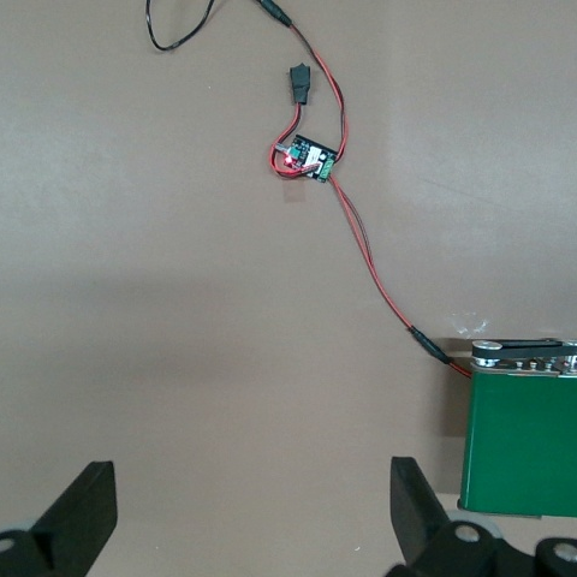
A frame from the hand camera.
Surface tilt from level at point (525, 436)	3°
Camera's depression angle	82°
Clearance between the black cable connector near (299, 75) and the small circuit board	3.1 cm
